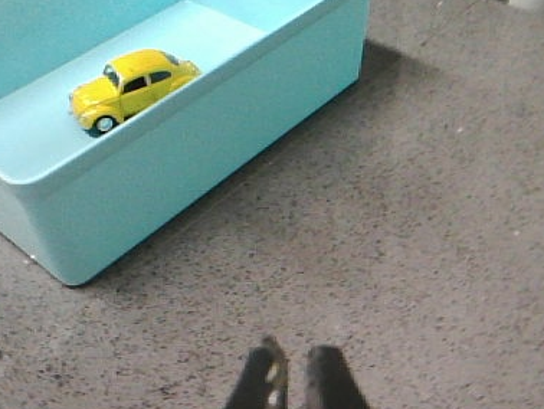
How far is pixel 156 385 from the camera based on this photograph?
15.60 inches

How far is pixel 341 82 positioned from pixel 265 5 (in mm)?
114

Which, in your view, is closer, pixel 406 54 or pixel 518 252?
pixel 518 252

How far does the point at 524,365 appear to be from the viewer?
38.9 cm

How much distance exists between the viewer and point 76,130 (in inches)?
22.22

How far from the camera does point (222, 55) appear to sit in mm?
626

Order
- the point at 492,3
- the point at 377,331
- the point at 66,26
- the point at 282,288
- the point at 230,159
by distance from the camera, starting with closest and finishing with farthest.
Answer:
the point at 377,331 < the point at 282,288 < the point at 230,159 < the point at 66,26 < the point at 492,3

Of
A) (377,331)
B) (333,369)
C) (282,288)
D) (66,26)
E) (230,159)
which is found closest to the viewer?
(333,369)

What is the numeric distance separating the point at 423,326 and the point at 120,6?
41.6cm

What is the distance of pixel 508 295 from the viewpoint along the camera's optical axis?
1.395 ft

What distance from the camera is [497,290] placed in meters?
0.428

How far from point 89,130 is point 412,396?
0.323 meters

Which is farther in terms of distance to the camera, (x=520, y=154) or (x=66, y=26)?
(x=66, y=26)

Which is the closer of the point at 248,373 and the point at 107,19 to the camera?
the point at 248,373

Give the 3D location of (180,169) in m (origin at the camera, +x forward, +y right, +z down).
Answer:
(0.462, -0.060, -0.023)

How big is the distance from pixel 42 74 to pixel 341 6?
0.895 feet

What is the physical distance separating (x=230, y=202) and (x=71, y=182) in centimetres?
13.5

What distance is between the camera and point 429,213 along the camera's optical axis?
479 mm

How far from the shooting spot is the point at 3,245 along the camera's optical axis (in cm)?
48.2

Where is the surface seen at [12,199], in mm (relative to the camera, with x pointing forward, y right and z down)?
(398, -145, -3)

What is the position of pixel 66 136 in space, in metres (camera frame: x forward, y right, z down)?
(0.559, -0.161, -0.054)

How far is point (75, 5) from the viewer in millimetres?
617

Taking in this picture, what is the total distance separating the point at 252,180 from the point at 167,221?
0.071m
